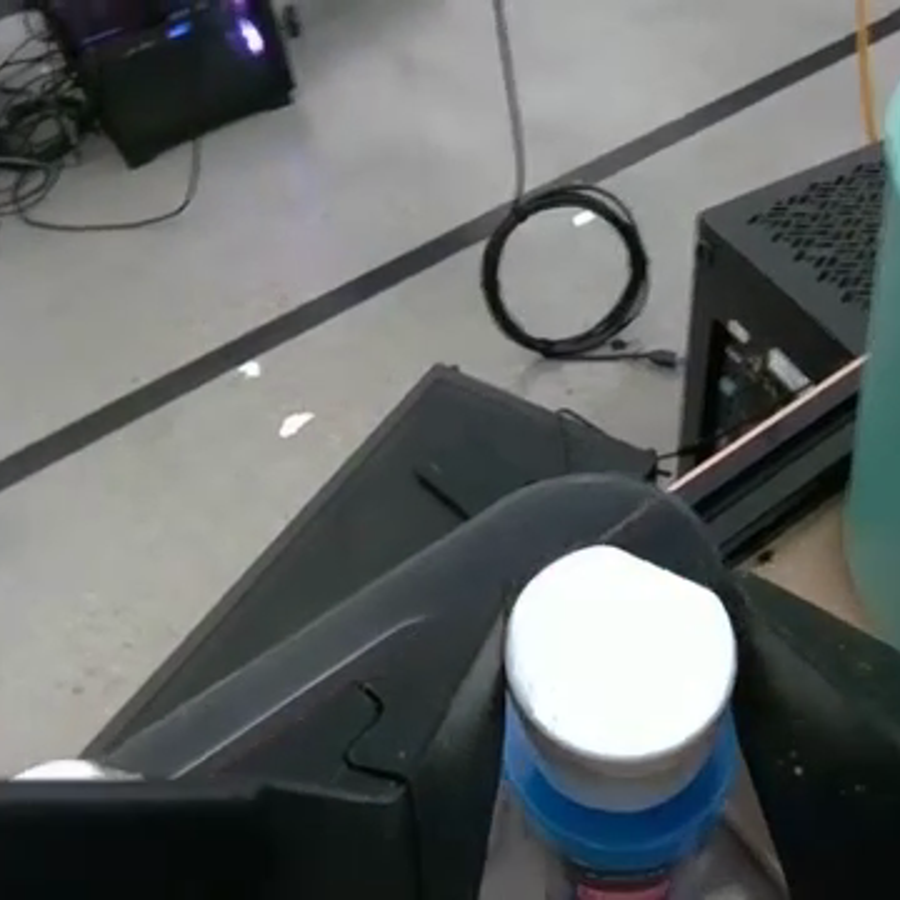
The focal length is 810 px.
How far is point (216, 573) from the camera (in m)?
1.24
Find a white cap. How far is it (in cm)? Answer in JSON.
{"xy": [621, 641], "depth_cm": 9.5}
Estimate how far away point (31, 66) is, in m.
2.06
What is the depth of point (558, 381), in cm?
140.6
